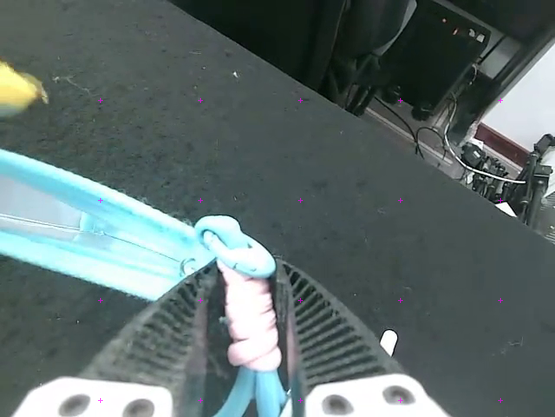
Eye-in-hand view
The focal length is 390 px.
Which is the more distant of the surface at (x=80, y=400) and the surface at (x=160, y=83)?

The surface at (x=160, y=83).

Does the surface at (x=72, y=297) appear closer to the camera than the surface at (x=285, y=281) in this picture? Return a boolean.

False

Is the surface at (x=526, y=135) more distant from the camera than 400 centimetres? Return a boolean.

False

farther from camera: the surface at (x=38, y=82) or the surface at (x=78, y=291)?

The surface at (x=38, y=82).

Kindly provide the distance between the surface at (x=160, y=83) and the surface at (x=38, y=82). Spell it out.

Twelve centimetres.

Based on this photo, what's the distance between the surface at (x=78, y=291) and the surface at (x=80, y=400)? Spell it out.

Twenty-five centimetres.

